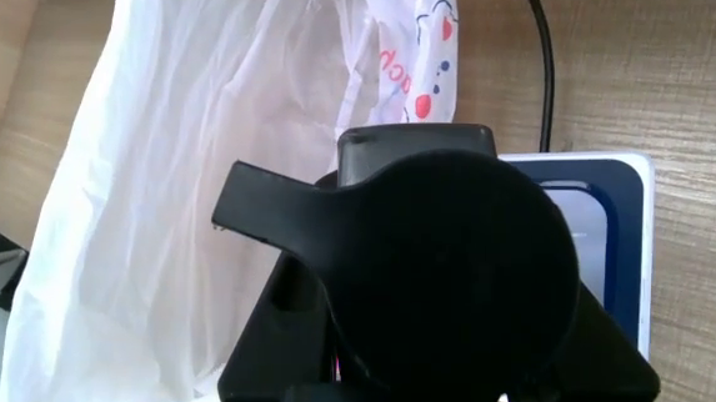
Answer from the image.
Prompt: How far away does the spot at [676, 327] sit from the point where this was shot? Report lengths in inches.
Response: It's about 7.1 inches away.

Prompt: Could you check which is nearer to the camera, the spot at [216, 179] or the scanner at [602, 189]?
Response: The scanner at [602, 189], I think.

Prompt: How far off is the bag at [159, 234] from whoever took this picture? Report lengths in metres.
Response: It's about 0.247 metres away.

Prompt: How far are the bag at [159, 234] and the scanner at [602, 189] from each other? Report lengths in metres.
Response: Estimated: 0.232 metres.

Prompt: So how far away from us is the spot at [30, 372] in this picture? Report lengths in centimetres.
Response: It's about 21.0 centimetres away.

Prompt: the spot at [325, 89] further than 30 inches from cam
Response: no

